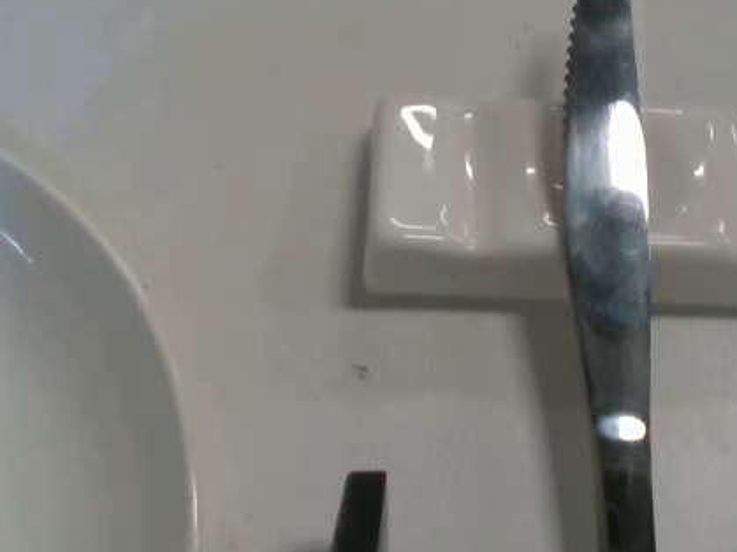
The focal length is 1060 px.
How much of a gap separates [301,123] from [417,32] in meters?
0.037

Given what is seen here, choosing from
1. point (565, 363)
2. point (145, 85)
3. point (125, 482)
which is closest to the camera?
point (125, 482)

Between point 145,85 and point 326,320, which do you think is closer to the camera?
point 326,320

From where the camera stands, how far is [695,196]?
210mm

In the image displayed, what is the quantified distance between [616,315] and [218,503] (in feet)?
0.275

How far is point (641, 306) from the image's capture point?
201 millimetres

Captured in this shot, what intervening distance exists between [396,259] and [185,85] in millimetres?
72

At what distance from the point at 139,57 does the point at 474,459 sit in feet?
0.395

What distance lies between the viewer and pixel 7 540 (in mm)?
196

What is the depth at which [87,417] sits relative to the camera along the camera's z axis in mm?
201

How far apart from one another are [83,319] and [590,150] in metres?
0.102

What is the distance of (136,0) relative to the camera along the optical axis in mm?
257

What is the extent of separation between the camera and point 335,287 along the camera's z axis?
223mm

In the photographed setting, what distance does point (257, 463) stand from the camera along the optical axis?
0.206 meters

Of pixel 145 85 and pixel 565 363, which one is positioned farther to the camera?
pixel 145 85

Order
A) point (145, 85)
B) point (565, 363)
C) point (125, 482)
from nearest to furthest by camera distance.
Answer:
point (125, 482), point (565, 363), point (145, 85)

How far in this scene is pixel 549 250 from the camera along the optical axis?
20.5 cm

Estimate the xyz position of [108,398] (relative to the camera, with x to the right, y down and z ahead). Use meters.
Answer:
(-0.048, 0.023, 0.200)

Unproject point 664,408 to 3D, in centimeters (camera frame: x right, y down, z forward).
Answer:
(5.9, 2.7, 21.1)

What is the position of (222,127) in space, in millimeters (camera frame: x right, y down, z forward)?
(-32, -33, 241)

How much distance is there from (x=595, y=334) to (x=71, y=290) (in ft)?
0.329

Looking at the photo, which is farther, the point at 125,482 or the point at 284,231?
the point at 284,231

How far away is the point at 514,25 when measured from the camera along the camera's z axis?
255 millimetres
